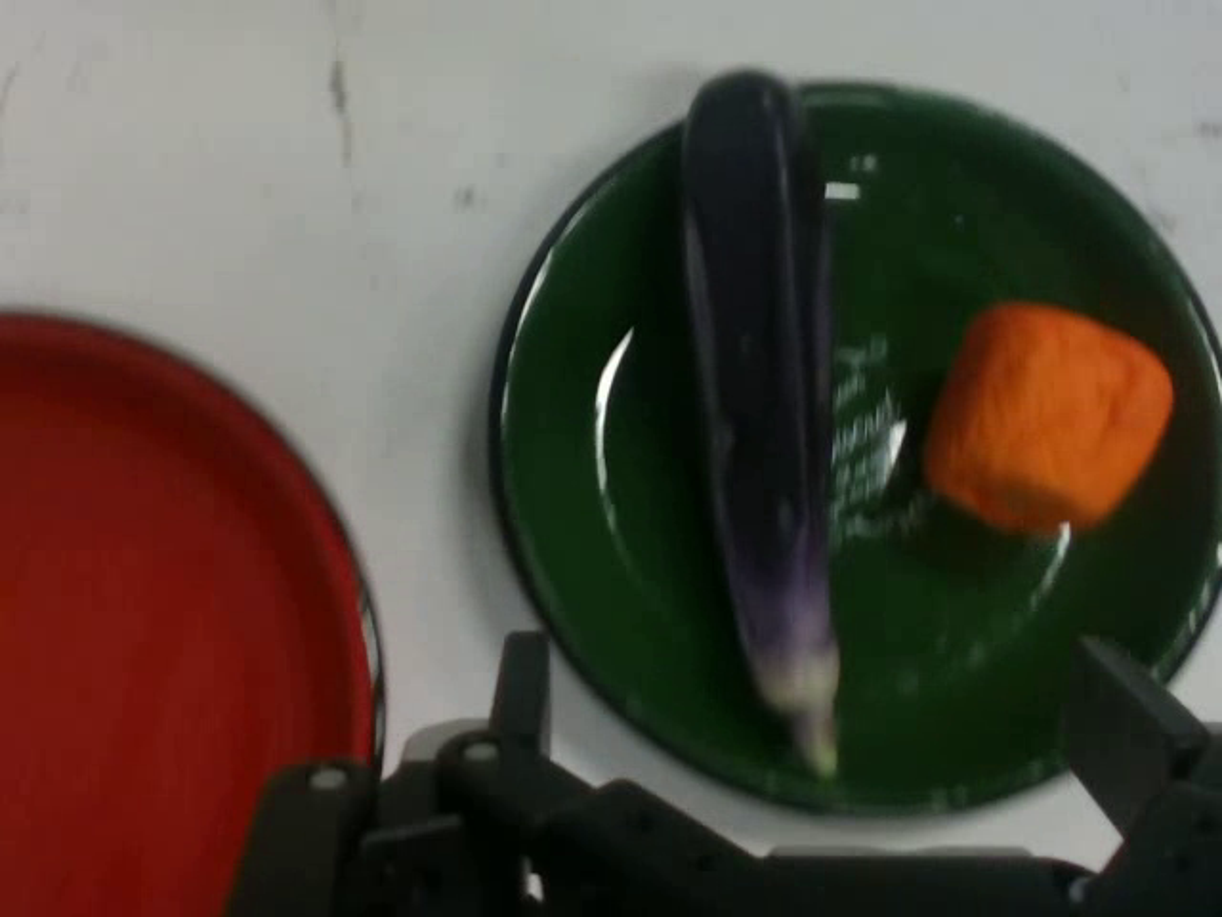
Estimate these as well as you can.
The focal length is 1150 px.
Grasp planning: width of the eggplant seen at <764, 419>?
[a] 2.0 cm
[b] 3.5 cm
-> [b] 3.5 cm
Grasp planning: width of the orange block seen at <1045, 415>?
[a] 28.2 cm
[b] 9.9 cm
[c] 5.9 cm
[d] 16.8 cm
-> [c] 5.9 cm
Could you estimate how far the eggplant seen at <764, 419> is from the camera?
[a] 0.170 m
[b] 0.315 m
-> [b] 0.315 m
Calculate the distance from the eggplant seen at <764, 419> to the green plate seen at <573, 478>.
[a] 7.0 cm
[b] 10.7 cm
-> [a] 7.0 cm
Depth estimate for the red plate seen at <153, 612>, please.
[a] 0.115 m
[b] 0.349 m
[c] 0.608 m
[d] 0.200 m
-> [b] 0.349 m
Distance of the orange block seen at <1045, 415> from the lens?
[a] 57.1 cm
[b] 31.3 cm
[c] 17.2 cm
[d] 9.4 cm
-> [b] 31.3 cm
